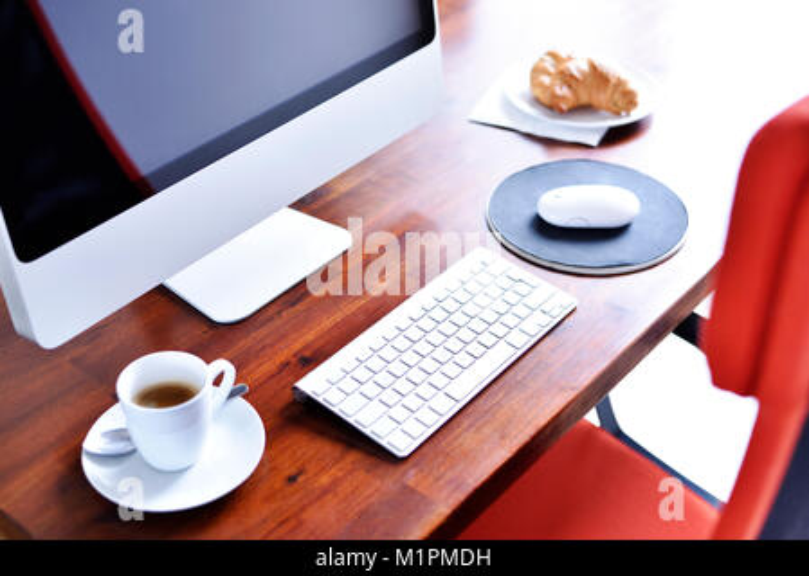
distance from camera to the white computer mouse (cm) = 143
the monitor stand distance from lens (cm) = 142
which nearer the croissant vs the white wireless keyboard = white wireless keyboard
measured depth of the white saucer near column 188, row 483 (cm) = 119
